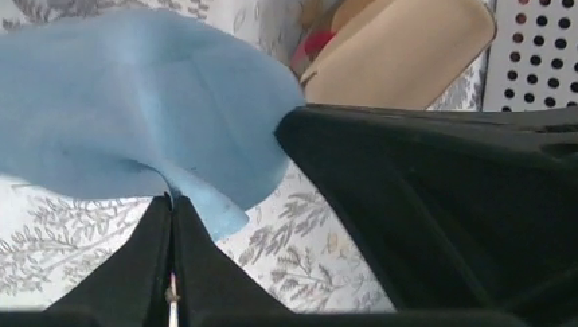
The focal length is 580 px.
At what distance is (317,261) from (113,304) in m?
0.347

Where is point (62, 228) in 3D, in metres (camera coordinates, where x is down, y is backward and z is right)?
(0.031, -0.261, -0.107)

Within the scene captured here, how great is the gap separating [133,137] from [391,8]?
0.917ft

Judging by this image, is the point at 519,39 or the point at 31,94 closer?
the point at 31,94

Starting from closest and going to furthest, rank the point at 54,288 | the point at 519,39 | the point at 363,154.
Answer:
the point at 363,154
the point at 54,288
the point at 519,39

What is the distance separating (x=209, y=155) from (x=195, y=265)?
0.242ft

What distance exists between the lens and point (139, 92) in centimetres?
14.8

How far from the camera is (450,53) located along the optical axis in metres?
0.394

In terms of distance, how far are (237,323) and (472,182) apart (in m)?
0.136

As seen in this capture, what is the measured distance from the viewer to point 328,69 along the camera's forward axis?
1.192ft

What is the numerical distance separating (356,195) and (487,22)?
26.7 cm

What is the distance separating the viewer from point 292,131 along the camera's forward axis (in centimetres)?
18.3

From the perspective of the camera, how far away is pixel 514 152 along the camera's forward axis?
0.498 feet

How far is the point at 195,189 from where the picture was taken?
0.483ft

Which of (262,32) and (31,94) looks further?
(262,32)

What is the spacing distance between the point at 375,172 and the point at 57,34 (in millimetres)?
102

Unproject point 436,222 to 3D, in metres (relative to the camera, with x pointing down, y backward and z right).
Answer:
(0.016, -0.168, 0.039)

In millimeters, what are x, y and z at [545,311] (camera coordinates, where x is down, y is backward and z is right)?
(35, -153, 60)

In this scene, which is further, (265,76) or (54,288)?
(54,288)

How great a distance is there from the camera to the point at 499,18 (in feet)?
1.588

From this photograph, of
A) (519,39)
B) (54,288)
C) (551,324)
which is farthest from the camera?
(519,39)

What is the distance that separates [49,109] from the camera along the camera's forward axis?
14.8 centimetres

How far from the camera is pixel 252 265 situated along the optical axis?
369mm
